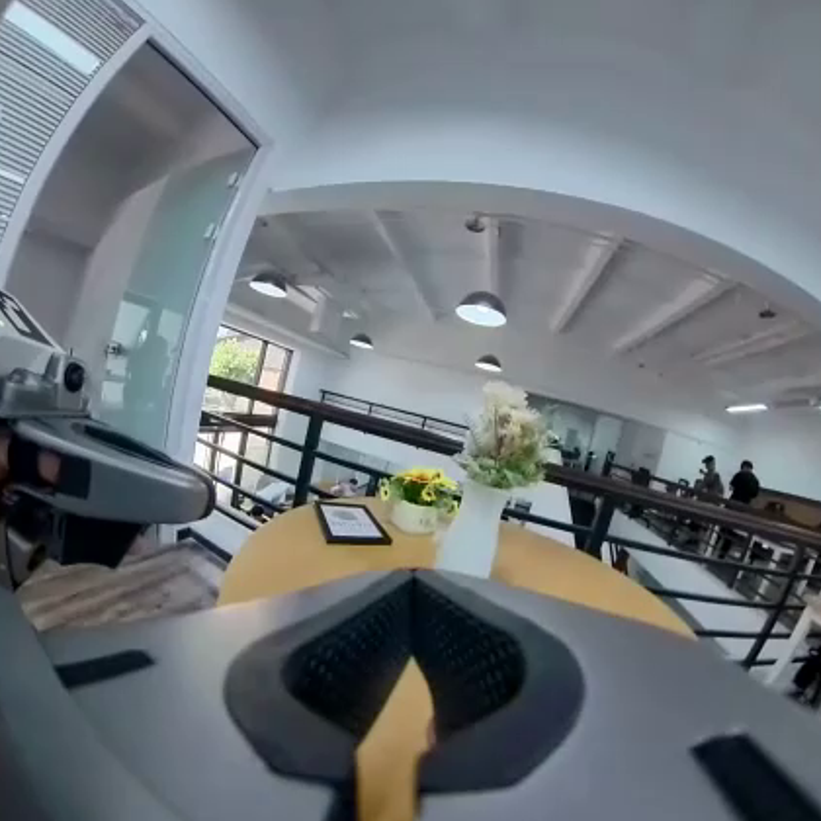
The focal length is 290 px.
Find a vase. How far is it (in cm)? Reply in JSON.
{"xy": [466, 550], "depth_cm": 38.3}
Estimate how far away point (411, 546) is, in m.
0.614
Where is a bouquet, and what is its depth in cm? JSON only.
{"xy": [505, 438], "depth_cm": 35.0}
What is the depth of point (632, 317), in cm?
384.6
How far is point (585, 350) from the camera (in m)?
5.219
